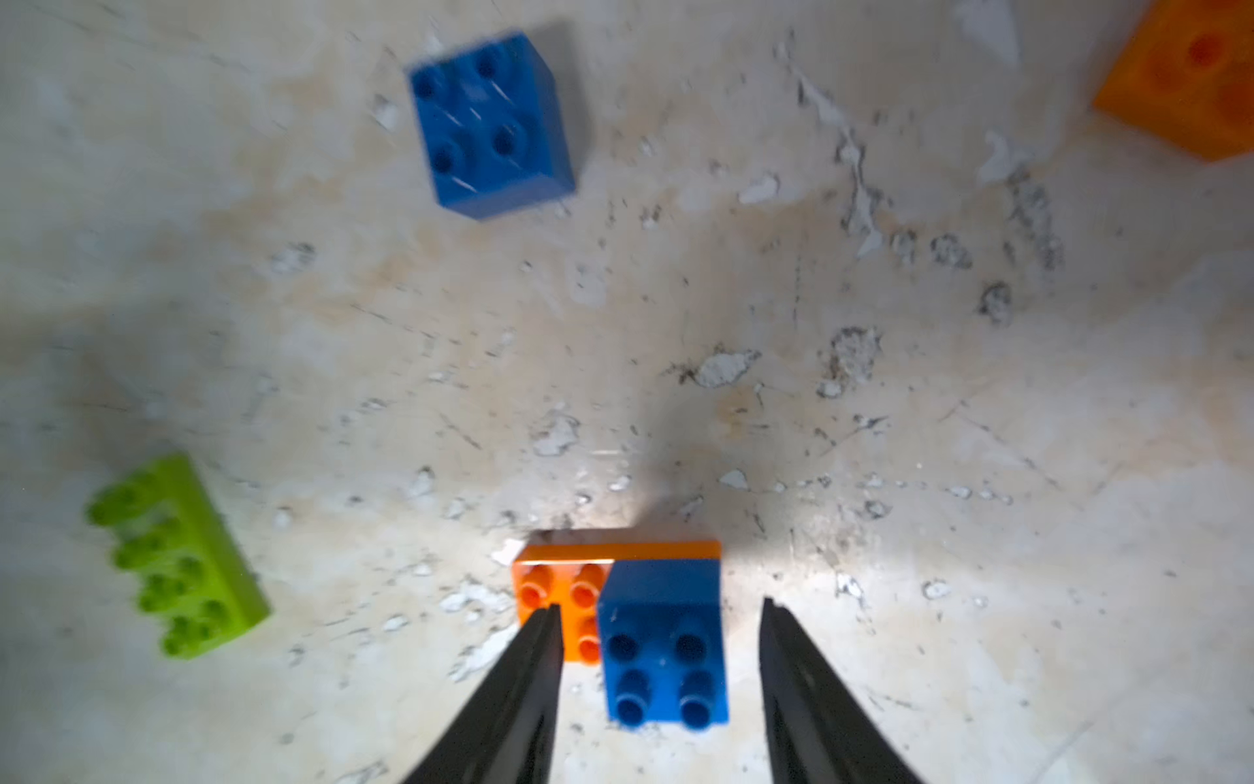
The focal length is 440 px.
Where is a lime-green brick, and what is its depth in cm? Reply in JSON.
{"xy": [198, 586], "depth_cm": 15.1}
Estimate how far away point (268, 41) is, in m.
0.13
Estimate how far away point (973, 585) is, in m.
0.13
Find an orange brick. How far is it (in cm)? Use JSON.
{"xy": [559, 573], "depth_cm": 12.8}
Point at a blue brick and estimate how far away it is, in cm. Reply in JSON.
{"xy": [485, 96], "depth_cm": 10.4}
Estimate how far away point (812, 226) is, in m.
0.12
